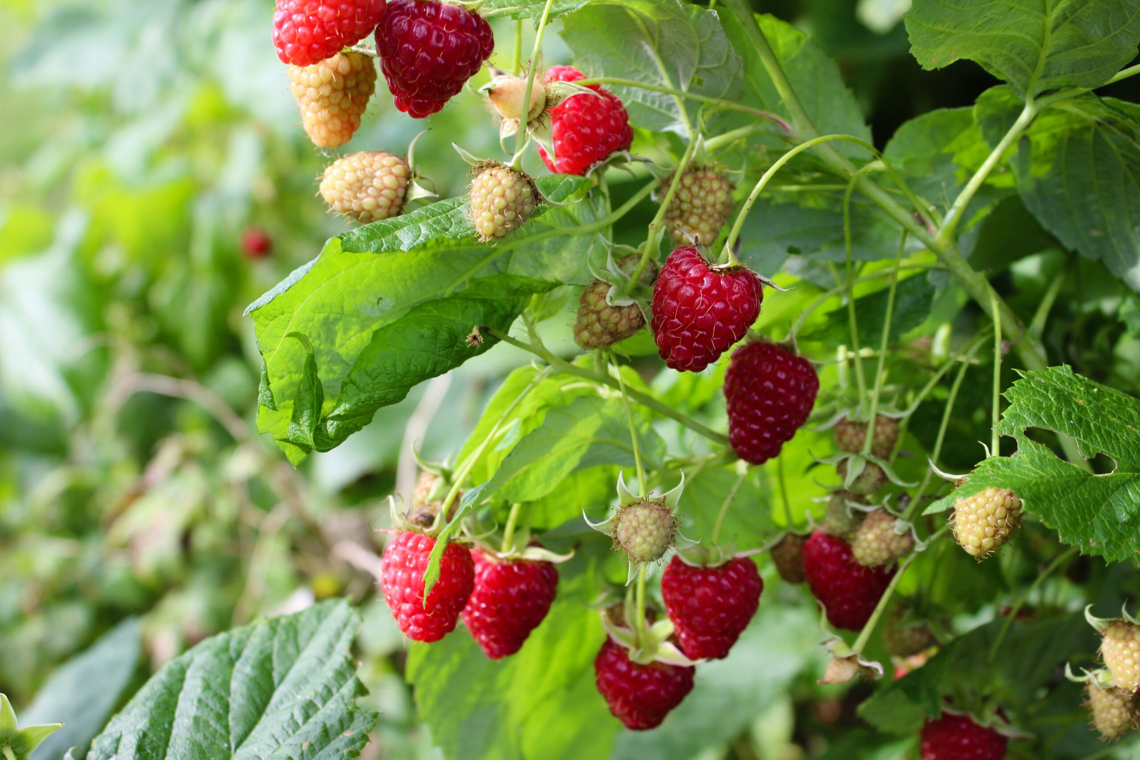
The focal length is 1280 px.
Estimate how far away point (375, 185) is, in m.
0.23
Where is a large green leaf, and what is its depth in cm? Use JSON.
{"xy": [393, 288], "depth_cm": 23.0}
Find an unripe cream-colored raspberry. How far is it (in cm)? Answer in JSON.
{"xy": [333, 96], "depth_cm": 22.9}
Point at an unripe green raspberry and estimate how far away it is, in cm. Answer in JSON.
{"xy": [366, 186], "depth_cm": 22.8}
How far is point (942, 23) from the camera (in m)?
0.23
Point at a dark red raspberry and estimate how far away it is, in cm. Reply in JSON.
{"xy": [701, 309], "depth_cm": 21.4}
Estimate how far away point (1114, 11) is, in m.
0.23
